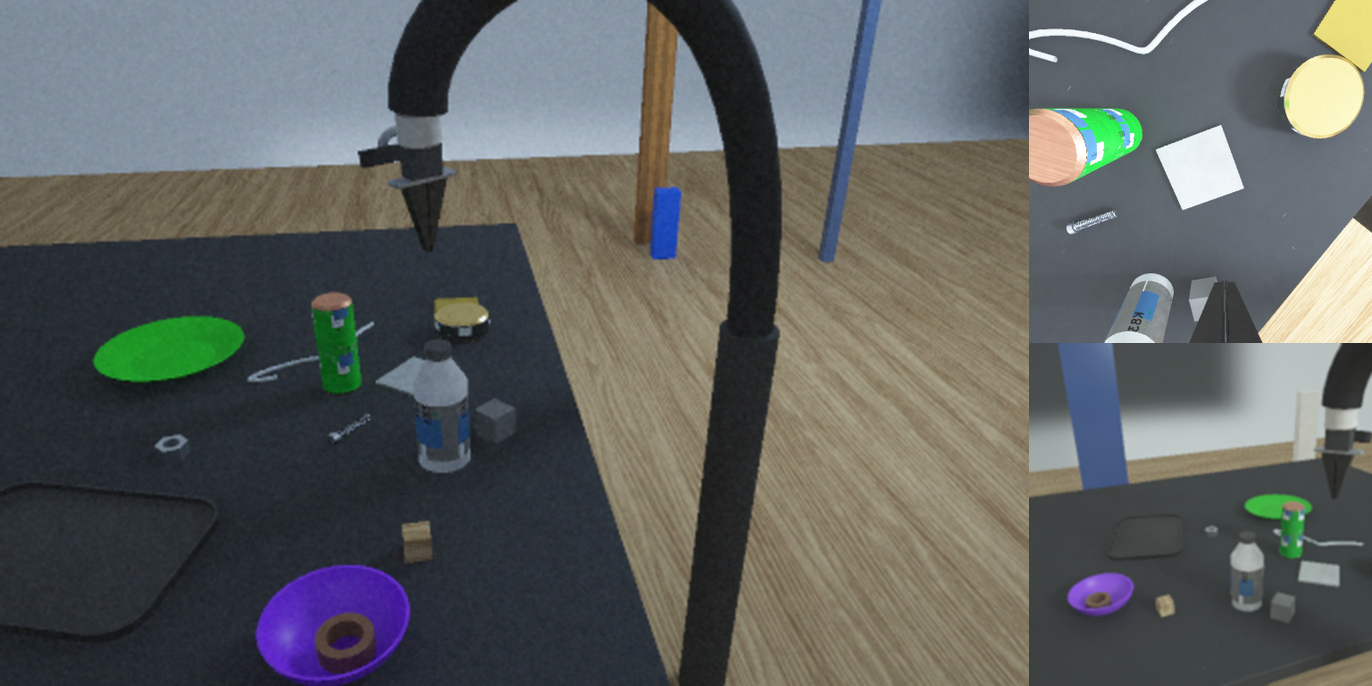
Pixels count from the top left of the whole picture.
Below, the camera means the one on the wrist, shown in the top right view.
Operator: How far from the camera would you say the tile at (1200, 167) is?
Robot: 12 inches.
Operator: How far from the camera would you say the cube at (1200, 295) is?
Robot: 12 inches.
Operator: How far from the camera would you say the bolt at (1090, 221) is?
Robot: 12 inches.
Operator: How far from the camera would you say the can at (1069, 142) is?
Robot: 6 inches.
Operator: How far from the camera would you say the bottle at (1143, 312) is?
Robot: 11 inches.
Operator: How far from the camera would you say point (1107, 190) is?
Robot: 12 inches.
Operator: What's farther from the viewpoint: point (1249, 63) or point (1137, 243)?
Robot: Point (1137, 243).
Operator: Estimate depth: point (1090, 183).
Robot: 12 inches.
